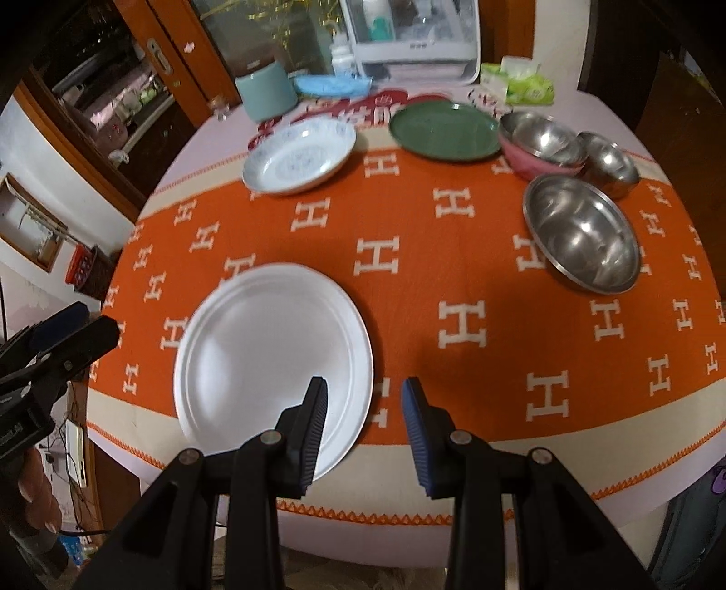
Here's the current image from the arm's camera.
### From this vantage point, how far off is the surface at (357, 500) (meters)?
around 0.203 m

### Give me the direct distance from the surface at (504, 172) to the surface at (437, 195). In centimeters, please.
around 10.9 cm

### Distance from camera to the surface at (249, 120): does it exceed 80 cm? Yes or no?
no

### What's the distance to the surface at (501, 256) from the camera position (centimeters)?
around 26.0 cm

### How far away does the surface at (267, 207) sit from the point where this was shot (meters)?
around 0.348 m

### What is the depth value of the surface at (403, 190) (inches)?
around 12.4 in

